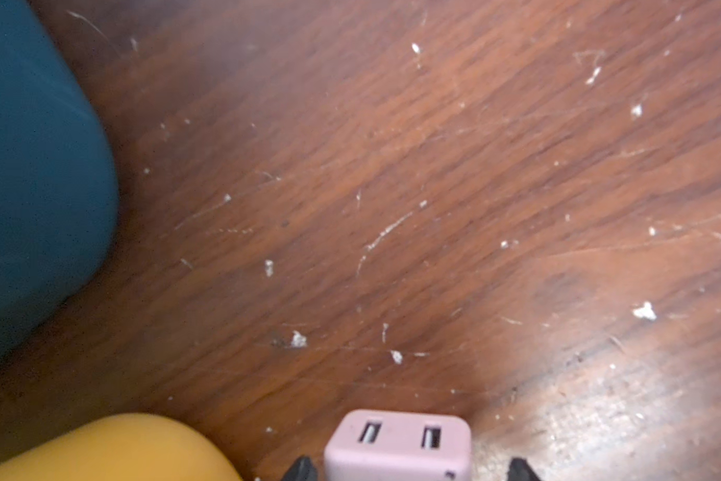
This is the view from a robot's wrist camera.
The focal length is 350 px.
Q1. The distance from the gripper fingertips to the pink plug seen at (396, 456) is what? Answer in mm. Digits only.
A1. 17

